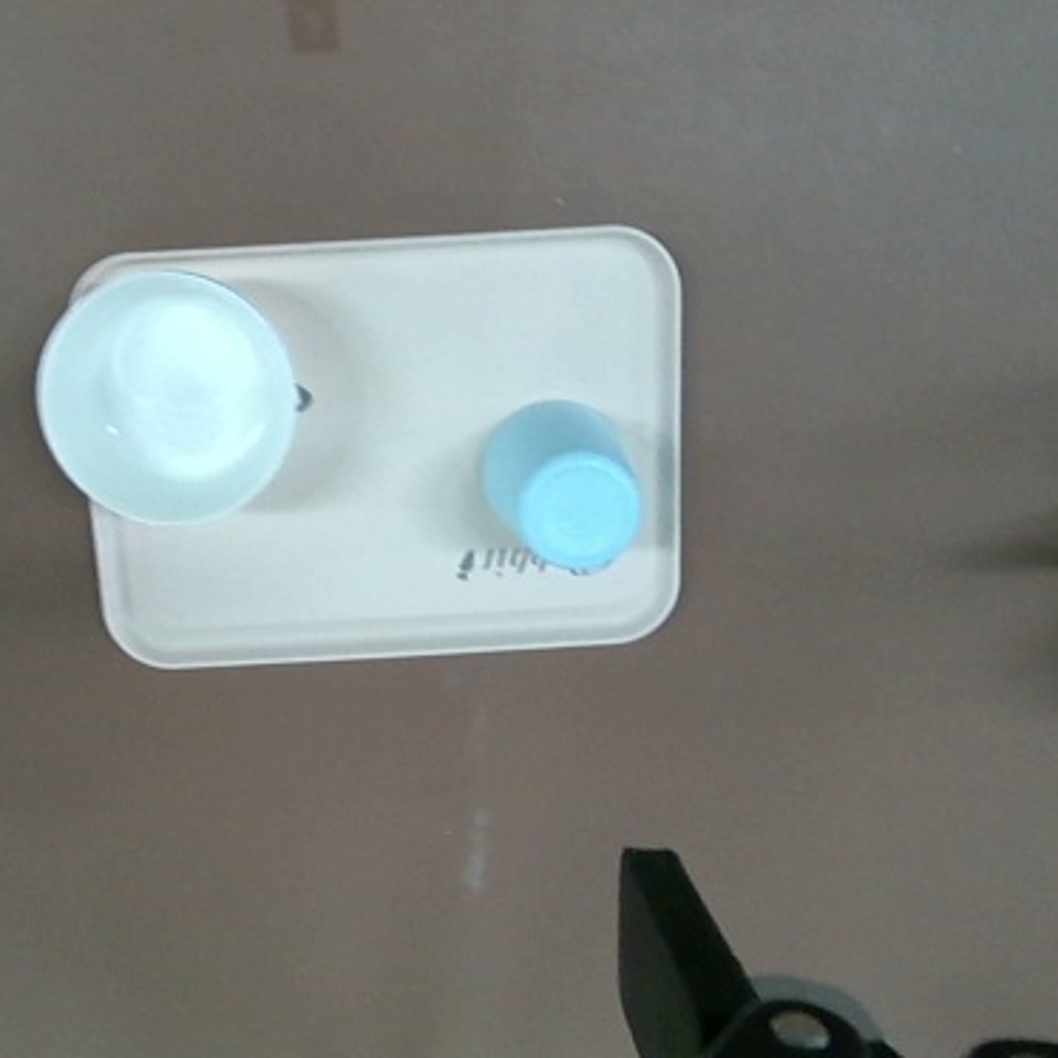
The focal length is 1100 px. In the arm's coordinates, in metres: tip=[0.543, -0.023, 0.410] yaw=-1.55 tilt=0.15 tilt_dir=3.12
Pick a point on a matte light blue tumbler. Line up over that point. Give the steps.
Matte light blue tumbler: pixel (560, 480)
Spot straight below the gripper: (352, 389)
Error right in the image ≈ 0.092 m
Error up in the image ≈ -0.028 m
Image right, in the arm's axes = (cos(yaw), sin(yaw)) = (cos(-1.55), sin(-1.55)) = (0.021, -1.000)
Image up, in the arm's axes = (-sin(yaw), cos(yaw)) = (1.000, 0.021)
Move = error right × image right + error up × image up = 0.092 × (0.021, -1.000) + (-0.028) × (1.000, 0.021) = (-0.026, -0.093) m
Goal = tip + move = (0.543, -0.023) + (-0.026, -0.093) = (0.517, -0.116) m
Distance to move = √((-0.026)² + (-0.093)²) = 0.097 m
Lined up before the move (within 0.02 m)? 0.097 ≥ 0.02, so no
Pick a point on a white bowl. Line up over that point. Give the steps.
White bowl: pixel (168, 387)
Spot straight below the gripper: (352, 389)
Error right in the image ≈ -0.091 m
Error up in the image ≈ 0.007 m
Image right, in the arm's axes = (cos(yaw), sin(yaw)) = (cos(-1.55), sin(-1.55)) = (0.021, -1.000)
Image up, in the arm's axes = (-sin(yaw), cos(yaw)) = (1.000, 0.021)
Move = error right × image right + error up × image up = -0.091 × (0.021, -1.000) + 0.007 × (1.000, 0.021) = (0.005, 0.091) m
Goal = tip + move = (0.543, -0.023) + (0.005, 0.091) = (0.548, 0.068) m
Distance to move = √(0.005² + 0.091²) = 0.091 m
Lined up before the move (within 0.02 m)? 0.091 ≥ 0.02, so no
